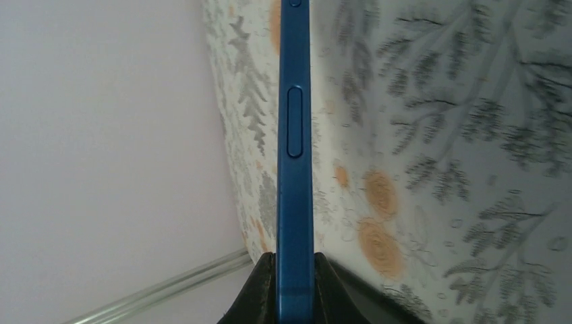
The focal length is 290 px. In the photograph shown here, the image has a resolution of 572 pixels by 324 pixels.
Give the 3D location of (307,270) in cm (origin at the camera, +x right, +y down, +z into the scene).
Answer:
(0.5, 2.6, 6.9)

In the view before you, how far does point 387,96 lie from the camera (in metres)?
0.147

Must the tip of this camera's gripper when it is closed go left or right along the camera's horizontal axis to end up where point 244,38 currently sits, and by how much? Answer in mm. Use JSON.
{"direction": "left", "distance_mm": 46}

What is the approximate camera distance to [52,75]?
37.9 cm

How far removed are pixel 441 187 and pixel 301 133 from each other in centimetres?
8.9

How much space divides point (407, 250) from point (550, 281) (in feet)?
0.227

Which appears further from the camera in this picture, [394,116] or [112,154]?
[112,154]

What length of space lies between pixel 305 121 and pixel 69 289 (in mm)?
648

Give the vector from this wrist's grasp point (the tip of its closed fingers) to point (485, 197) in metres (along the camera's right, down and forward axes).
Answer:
(0.077, -0.020, 0.020)

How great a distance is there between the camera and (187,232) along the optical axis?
59.7 cm

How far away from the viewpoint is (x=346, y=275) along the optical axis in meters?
0.239

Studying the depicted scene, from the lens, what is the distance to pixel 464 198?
12.3cm

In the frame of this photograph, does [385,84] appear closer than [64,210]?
Yes

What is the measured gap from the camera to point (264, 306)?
0.198ft

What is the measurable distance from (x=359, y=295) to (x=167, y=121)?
15.70 inches

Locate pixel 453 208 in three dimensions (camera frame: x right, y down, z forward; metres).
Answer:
(0.074, 0.021, 0.130)

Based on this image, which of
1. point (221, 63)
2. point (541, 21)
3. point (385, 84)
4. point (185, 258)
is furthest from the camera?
point (185, 258)

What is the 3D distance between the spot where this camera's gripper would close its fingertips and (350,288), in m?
0.154

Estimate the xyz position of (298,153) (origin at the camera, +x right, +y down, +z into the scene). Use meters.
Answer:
(0.003, -0.002, 0.076)

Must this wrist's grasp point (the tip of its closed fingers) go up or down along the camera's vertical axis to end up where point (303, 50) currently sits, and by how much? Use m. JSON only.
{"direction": "up", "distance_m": 0.067}

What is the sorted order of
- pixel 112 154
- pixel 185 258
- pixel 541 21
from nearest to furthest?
pixel 541 21
pixel 112 154
pixel 185 258

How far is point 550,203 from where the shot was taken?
9.6cm

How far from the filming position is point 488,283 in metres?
0.125

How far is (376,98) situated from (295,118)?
0.295 feet

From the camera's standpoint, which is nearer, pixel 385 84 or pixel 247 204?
pixel 385 84

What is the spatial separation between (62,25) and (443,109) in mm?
448

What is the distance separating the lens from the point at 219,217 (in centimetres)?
61.9
